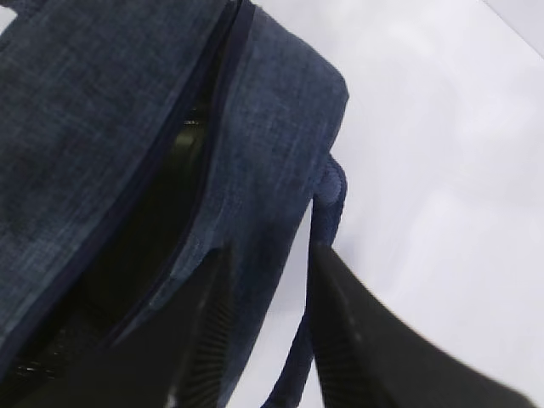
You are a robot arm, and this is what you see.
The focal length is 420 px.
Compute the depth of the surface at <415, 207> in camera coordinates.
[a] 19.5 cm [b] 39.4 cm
[b]
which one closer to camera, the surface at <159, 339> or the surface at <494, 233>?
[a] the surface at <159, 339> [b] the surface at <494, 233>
[a]
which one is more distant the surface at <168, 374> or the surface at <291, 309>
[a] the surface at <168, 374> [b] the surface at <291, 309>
[b]
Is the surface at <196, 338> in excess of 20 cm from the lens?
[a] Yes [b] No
[b]
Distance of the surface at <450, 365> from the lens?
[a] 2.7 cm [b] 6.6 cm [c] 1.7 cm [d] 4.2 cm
[b]
